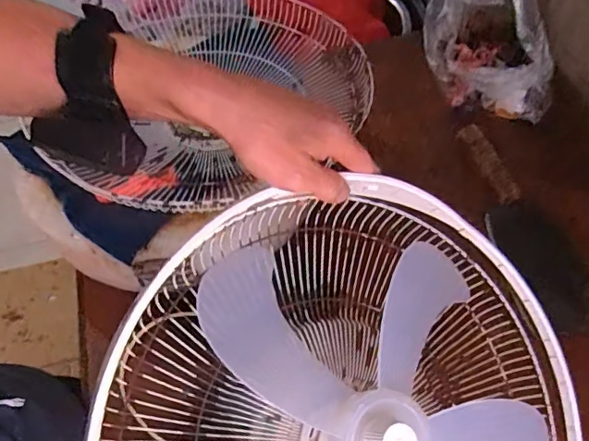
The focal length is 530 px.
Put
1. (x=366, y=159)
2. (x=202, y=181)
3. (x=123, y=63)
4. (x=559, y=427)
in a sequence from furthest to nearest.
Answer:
(x=202, y=181), (x=559, y=427), (x=366, y=159), (x=123, y=63)

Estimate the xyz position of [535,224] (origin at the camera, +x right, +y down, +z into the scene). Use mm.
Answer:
(343, 7, 732)

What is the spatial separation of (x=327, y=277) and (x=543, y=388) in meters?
0.26

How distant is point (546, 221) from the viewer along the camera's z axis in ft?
2.40

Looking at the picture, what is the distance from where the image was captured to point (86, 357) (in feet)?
2.28

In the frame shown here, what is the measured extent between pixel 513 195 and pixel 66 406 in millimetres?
610

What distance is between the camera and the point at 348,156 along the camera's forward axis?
16.58 inches

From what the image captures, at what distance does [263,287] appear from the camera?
0.45m

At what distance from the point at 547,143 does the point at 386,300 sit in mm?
486

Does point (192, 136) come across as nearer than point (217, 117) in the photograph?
No

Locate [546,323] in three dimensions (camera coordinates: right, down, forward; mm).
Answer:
(254, 104, 506)

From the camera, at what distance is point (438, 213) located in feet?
1.62

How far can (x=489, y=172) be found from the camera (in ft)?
2.52

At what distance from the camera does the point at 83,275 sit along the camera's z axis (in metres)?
0.75

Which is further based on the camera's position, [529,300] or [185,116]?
[529,300]

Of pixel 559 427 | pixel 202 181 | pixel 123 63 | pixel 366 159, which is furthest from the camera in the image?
pixel 202 181

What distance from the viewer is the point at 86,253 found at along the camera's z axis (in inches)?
27.30

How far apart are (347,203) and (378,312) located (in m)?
0.12

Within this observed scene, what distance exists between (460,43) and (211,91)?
2.073 feet

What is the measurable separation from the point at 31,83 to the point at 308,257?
253 mm

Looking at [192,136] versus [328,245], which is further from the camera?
[192,136]

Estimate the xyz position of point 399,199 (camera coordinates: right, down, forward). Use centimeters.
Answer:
(9.9, -1.7, 48.9)

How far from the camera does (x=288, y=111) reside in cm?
39.1
